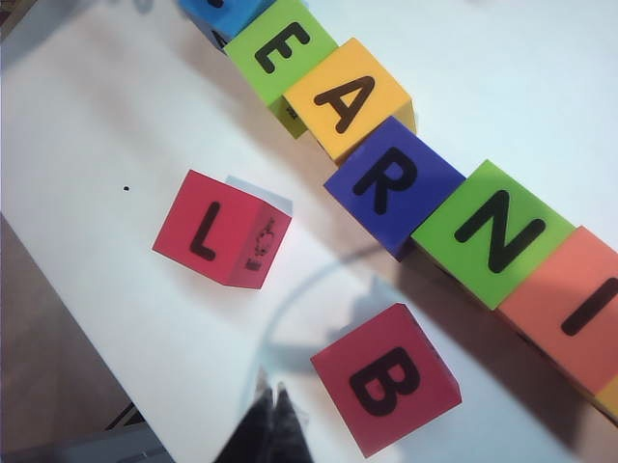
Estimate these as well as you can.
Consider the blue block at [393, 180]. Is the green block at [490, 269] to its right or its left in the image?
right
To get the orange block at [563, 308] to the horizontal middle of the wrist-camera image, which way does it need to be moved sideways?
left
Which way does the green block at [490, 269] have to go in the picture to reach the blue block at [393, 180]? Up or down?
up
